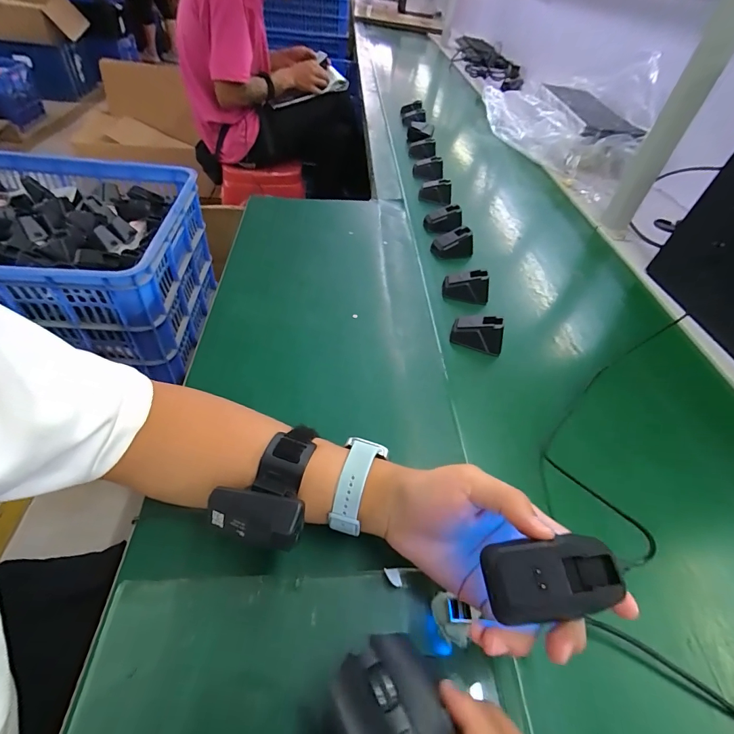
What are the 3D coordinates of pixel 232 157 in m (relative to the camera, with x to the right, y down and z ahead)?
(-0.480, -0.748, 1.391)

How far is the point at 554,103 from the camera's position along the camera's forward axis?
1.074 m

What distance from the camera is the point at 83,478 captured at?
0.290m

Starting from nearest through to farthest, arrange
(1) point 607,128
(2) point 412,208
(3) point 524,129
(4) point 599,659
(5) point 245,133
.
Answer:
(4) point 599,659 → (2) point 412,208 → (1) point 607,128 → (3) point 524,129 → (5) point 245,133

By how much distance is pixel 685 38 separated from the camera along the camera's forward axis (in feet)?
2.730

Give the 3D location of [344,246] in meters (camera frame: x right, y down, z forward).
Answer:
(-0.038, -0.202, 0.652)

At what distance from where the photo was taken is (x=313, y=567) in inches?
12.18

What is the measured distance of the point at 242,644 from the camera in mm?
576

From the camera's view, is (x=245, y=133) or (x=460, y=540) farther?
(x=245, y=133)

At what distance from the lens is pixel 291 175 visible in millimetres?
1407

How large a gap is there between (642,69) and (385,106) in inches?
27.44

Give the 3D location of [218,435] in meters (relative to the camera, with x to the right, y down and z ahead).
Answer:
(-0.121, 0.055, 0.317)

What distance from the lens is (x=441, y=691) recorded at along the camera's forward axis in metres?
0.218

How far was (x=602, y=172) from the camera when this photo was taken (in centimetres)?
96.7

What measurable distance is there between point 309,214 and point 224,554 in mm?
598

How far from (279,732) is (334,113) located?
66.72 inches

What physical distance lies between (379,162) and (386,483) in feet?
2.700

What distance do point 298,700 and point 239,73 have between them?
4.935 ft

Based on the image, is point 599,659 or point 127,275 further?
point 127,275

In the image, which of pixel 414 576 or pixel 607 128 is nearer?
pixel 414 576

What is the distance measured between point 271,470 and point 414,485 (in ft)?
0.358

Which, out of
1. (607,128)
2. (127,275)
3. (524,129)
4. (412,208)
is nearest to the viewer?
(127,275)

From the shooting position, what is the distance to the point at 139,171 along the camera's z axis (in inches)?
33.83
